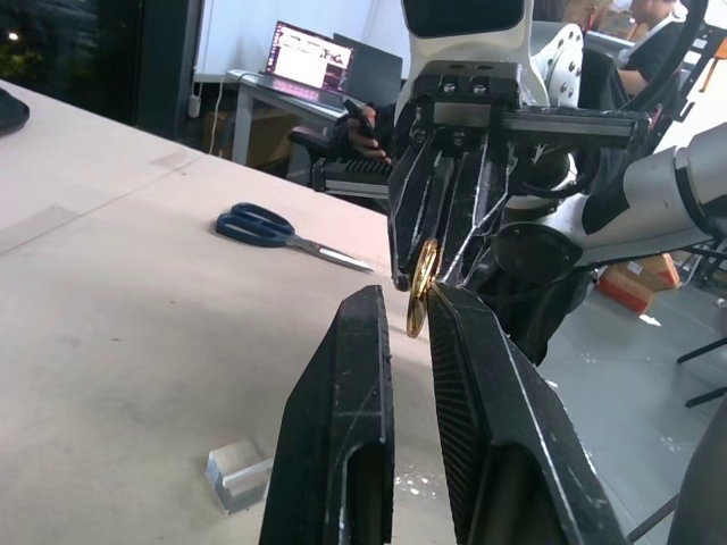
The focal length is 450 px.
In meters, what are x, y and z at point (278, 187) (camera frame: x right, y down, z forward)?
(-0.119, -0.119, 0.627)

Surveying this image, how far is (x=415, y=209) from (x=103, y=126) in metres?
0.653

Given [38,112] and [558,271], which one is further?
[38,112]

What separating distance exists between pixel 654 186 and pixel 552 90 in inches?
4.62

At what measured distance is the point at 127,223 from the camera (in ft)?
1.415

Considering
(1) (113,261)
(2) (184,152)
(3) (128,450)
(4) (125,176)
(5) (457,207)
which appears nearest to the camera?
(5) (457,207)

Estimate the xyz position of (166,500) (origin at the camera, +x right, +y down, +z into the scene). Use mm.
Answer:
(-98, 113, 218)

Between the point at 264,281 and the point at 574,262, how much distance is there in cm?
26.4

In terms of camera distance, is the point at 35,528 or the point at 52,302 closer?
the point at 35,528

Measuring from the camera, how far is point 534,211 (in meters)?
0.328

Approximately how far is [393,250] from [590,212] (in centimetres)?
26.2

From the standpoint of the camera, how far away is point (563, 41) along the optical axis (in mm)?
219

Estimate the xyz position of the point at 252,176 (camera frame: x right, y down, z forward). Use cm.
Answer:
(-15.8, -13.7, 63.7)

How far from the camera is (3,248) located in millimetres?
343

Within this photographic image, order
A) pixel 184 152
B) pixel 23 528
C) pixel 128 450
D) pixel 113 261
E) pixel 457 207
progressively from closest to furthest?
pixel 457 207
pixel 23 528
pixel 128 450
pixel 113 261
pixel 184 152

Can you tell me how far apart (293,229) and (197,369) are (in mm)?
238

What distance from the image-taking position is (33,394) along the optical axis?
0.243 metres

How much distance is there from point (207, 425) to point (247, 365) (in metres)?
0.059

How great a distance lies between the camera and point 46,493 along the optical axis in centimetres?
20.4

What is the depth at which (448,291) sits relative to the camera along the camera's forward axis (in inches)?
3.58

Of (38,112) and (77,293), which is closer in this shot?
(77,293)

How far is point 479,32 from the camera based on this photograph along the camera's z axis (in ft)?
0.529

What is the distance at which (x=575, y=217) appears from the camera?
1.091 feet
